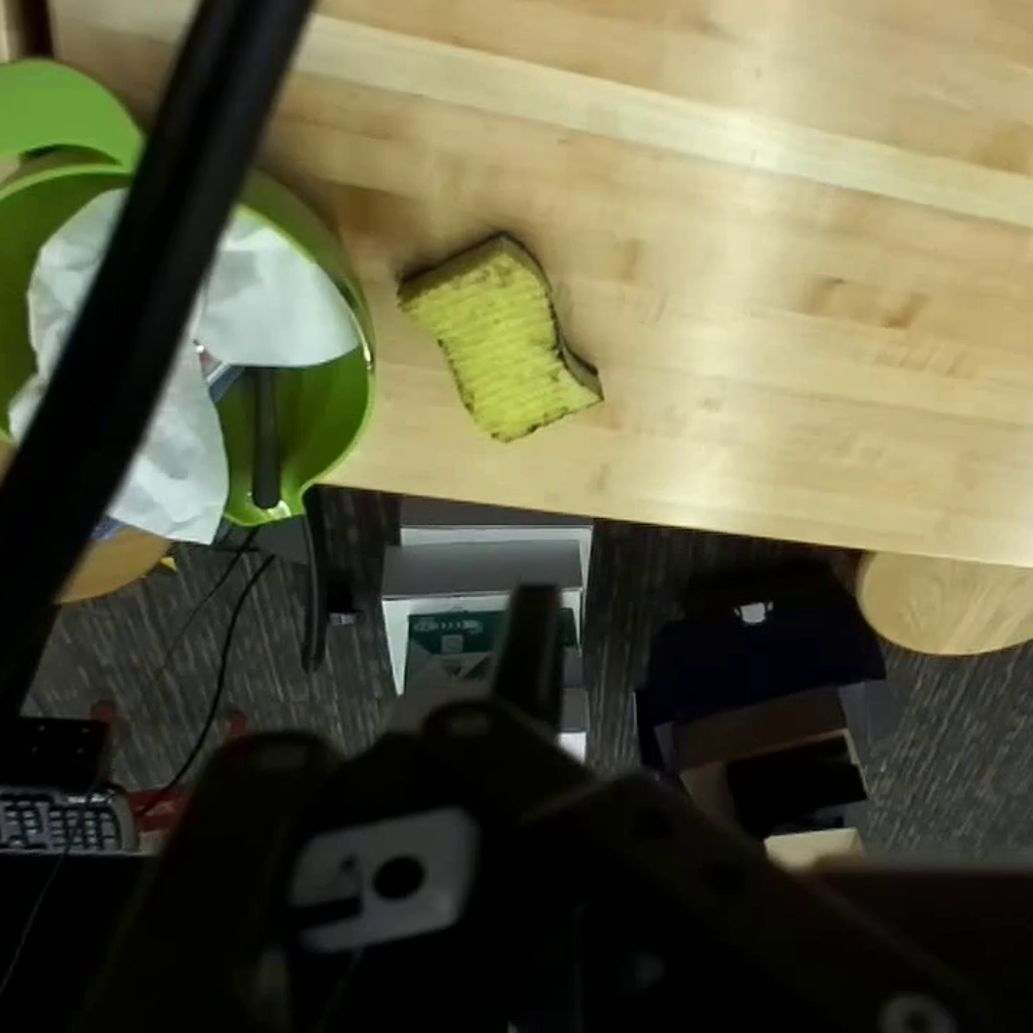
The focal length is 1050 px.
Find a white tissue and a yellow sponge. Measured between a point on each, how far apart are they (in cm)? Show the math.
White tissue: pixel (273, 317), depth ≈ 47.6 cm
Yellow sponge: pixel (477, 299), depth ≈ 53.1 cm
Gap across the image ≈ 8.5 cm
Depth gap = 53.1 - 47.6 = 5.5 cm
Distance = sqrt(gap across the image^2 + depth gap^2) = sqrt(8.5^2 + 5.5^2) = 10.1 cm
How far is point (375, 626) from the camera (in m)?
2.264
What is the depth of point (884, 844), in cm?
334.6
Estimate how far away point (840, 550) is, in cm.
221.5
